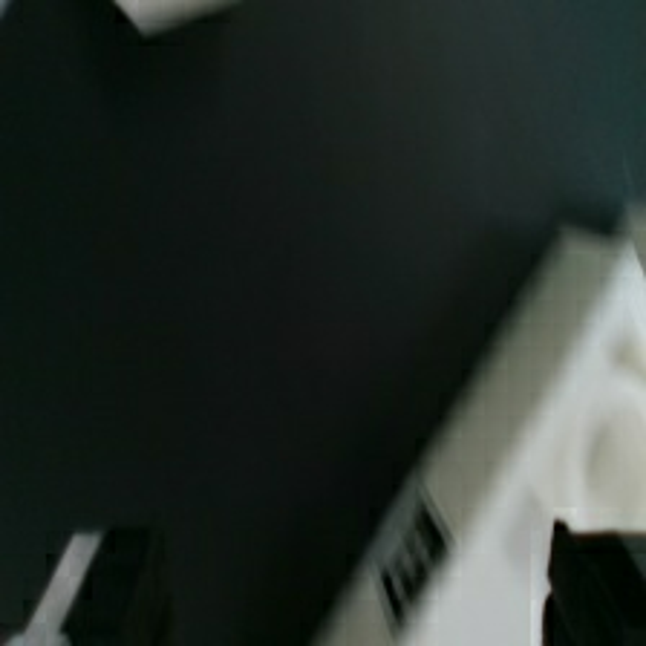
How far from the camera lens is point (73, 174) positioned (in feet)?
0.448

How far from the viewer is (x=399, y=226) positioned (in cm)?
15.3

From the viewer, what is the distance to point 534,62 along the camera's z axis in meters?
0.155

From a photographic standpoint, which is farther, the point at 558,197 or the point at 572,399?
the point at 558,197

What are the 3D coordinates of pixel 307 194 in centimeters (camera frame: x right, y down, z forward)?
(-0.7, -2.3, 14.7)

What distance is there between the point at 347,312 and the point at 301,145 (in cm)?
3.5

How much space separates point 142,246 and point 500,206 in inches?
4.66

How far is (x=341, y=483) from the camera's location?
0.159 m

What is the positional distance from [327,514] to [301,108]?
7.8cm

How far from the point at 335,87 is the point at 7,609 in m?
0.142

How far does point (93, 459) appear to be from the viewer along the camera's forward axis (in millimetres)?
146

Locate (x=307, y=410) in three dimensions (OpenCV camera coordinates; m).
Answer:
(-0.007, 0.018, 0.154)

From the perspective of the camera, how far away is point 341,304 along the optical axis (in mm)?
153

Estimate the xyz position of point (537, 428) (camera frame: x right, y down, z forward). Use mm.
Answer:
(64, 19, 138)

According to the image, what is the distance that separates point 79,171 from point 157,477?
5.8cm

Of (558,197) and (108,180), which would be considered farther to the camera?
(558,197)

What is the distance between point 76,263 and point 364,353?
0.302ft

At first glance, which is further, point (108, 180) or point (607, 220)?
point (607, 220)

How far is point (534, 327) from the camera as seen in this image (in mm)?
155

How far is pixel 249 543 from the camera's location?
15.6 centimetres

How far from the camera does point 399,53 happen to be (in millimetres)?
147
